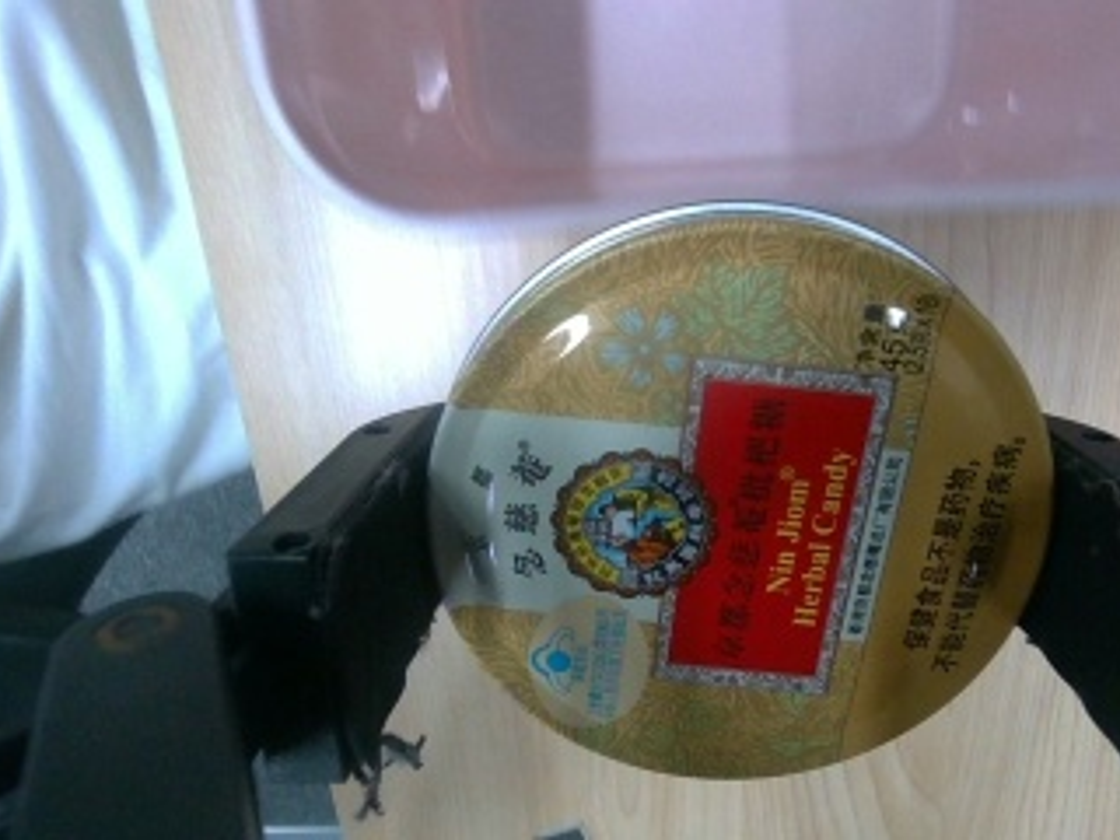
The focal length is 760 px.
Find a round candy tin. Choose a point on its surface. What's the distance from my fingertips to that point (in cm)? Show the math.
Where the fingertips would meet: pixel (706, 463), depth ≈ 11.2 cm
Round candy tin: pixel (743, 449), depth ≈ 7.9 cm
Ahead = object depth - fingertip depth = 7.9 - 11.2 = -3.3 cm
Right of the fingertips ≈ 0.1 cm
Down from the fingertips ≈ -0.3 cm
Distance = √(ahead² + right² + down²) = √((-3.3)² + 0.1² + (-0.3)²) = 3.3 cm
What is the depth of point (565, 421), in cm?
7.9
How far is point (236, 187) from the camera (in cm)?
23.4
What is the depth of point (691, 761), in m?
0.092
